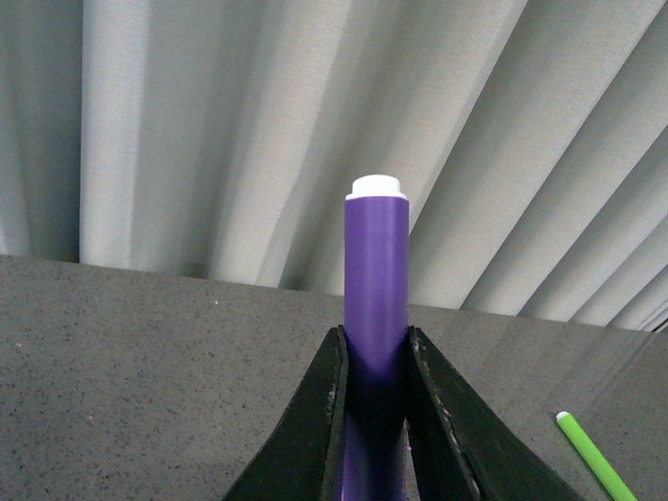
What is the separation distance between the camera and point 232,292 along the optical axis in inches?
17.12

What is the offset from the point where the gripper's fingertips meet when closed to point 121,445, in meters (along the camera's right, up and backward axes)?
(-0.145, -0.100, -0.164)

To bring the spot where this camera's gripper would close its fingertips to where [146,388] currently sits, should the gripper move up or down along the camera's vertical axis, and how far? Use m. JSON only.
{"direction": "down", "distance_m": 0.076}

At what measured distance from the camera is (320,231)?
0.495 metres

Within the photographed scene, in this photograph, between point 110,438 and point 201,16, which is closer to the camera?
point 110,438

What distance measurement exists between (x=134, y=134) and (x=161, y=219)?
93mm

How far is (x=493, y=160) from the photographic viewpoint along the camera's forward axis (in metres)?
0.457

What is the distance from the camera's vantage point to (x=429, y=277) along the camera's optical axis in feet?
1.771

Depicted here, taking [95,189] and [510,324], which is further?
[510,324]

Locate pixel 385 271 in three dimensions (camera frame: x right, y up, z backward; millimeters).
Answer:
(11, -3, -90)

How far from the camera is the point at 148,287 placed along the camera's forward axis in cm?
39.7

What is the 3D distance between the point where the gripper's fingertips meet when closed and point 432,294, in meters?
0.468

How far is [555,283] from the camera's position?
2.038 ft

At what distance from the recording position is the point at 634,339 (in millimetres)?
708

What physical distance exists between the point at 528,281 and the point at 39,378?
22.11 inches

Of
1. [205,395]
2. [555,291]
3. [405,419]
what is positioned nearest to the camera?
[405,419]

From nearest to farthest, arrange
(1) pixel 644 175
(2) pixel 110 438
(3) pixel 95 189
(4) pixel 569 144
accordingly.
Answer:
(2) pixel 110 438 → (3) pixel 95 189 → (4) pixel 569 144 → (1) pixel 644 175

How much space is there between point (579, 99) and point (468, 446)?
0.450m

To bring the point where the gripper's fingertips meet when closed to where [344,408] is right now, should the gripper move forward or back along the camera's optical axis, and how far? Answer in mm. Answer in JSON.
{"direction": "back", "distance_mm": 31}

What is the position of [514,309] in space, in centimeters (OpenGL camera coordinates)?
(26.6, -7.8, -61.3)

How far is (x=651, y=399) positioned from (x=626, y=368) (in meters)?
0.053

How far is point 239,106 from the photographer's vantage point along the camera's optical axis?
390 mm

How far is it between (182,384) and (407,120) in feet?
1.022

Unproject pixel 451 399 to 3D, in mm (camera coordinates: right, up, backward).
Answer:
(21, -25, -74)

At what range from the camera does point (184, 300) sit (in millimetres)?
399

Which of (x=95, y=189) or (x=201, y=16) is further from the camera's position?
(x=95, y=189)

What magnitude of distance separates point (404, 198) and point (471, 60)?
32.5cm
